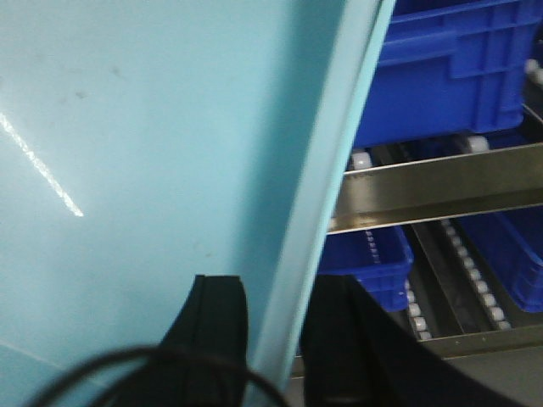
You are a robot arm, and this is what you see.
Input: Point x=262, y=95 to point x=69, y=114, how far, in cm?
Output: I'd say 8.9 cm.
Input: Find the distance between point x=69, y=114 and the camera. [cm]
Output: Point x=69, y=114 sits about 19.1 cm away.
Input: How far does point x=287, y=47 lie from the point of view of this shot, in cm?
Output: Roughly 16.7 cm.
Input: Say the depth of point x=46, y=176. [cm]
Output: 19.8 cm or so.
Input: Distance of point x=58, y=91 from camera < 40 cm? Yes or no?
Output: Yes
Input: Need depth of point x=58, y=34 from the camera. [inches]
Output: About 6.9 in from the camera.
